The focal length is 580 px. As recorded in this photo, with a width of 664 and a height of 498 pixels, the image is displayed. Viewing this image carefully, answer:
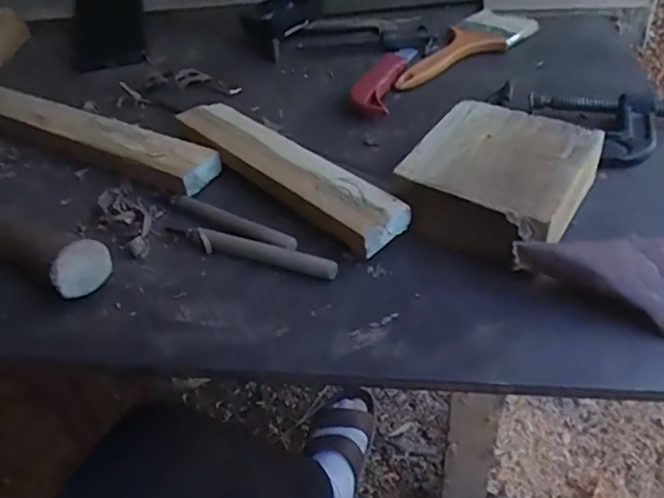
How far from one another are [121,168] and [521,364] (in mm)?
341

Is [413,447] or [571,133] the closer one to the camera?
[571,133]

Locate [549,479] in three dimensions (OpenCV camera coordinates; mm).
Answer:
(377, 400, 1016)

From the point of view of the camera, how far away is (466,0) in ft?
2.268

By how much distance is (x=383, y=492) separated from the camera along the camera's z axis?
1020 millimetres

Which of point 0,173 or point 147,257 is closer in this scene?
point 147,257

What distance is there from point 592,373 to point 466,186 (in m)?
0.127

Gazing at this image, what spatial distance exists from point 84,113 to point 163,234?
0.674 ft

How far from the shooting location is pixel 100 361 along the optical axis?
33.1cm

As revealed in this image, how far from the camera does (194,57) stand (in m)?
0.686

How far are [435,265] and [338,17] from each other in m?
0.442

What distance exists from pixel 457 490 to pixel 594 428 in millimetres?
409

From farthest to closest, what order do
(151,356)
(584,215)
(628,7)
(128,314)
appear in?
1. (628,7)
2. (584,215)
3. (128,314)
4. (151,356)

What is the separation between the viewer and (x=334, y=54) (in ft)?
2.050

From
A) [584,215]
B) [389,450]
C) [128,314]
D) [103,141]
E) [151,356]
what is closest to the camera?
[151,356]

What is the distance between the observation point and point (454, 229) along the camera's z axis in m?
0.366

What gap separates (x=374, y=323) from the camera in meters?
0.335

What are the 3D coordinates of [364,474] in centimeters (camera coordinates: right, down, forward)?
(5.8, 39.8, 103.3)

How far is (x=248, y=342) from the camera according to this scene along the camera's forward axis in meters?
0.334

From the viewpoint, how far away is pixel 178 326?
0.345m

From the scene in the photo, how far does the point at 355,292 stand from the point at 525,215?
10.9 cm

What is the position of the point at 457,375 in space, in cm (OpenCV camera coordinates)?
(6.6, 6.6, 30.6)
